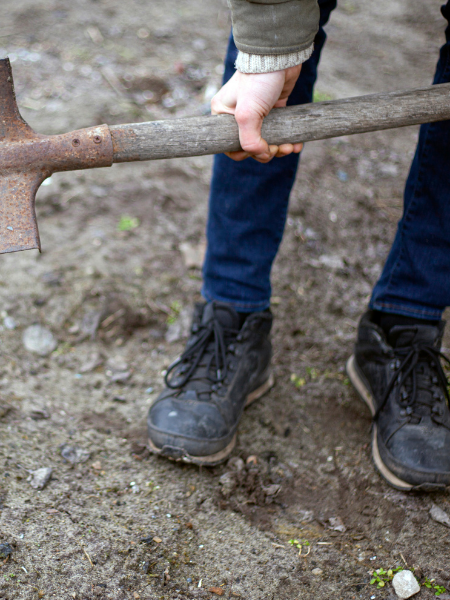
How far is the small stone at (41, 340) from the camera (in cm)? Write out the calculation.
Edge pixels: (22, 341), (57, 341)
Actual size ≈ 4.4 cm
Size in the image = 57 - 22 = 35 px
Focal length ≈ 1240 px
Distance = focal length * actual size / size in the image = 1240 * 4.4 / 35 = 155.9 cm
